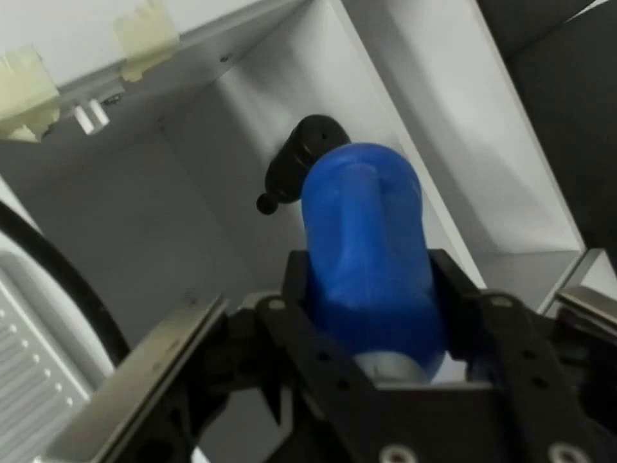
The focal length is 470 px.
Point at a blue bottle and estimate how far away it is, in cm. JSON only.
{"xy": [372, 296], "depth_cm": 13.0}
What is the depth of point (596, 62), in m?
0.333
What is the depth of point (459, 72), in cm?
33.2
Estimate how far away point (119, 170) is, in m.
0.435
